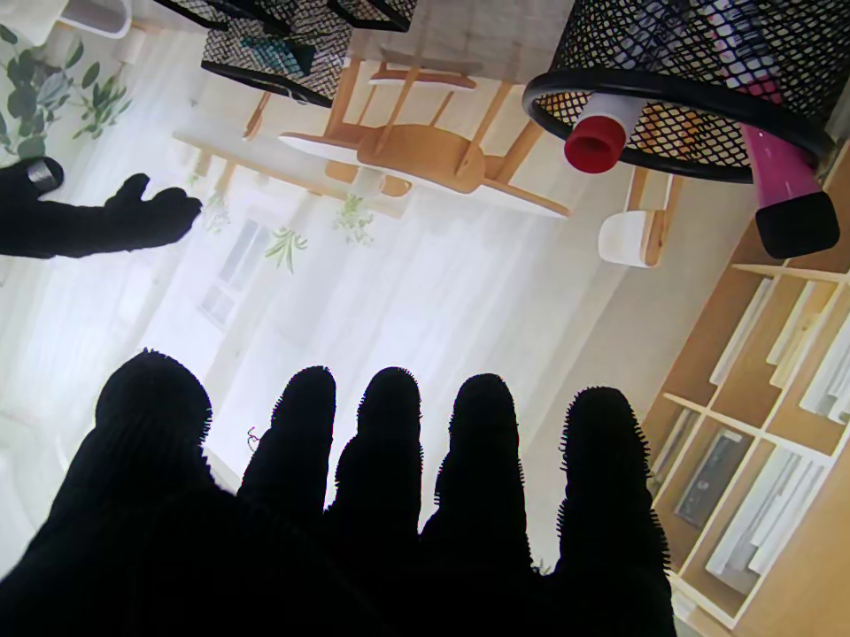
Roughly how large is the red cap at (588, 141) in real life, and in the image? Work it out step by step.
Real size ≈ 1.4 cm
Edges: (571, 133), (619, 155)
Size in the image = √((619 − 571)² + (155 − 133)²) = 53 px
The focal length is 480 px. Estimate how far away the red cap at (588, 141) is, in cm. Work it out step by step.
Distance from the camera = focal length × real size / size in the image = 480 × 1.4 / 53 = 12.7 cm
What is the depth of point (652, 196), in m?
0.405
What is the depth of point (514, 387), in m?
0.434
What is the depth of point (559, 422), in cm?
41.1
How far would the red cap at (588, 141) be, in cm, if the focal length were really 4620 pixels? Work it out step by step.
Distance from the camera = focal length × real size / size in the image = 4620 × 1.4 / 53 = 122.0 cm
